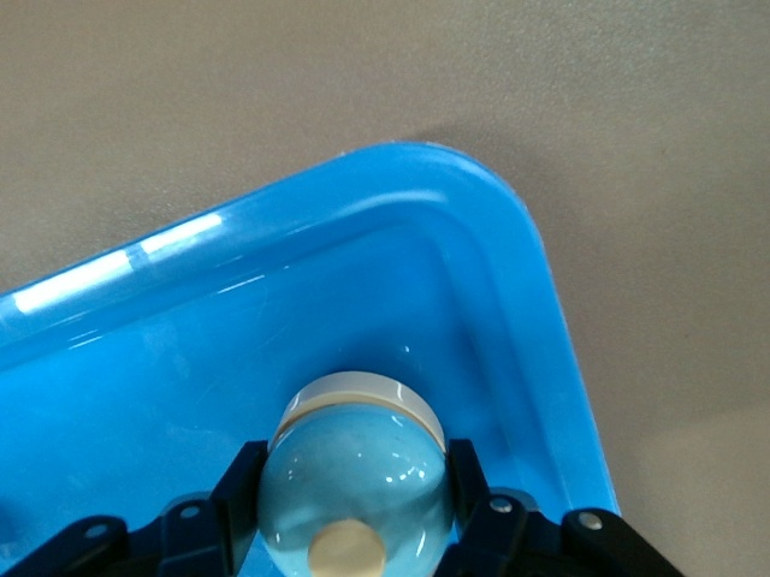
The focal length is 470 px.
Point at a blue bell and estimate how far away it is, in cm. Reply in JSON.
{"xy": [357, 462], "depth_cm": 12.4}
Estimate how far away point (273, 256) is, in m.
0.144
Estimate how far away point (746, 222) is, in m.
0.142
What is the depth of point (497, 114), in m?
0.138
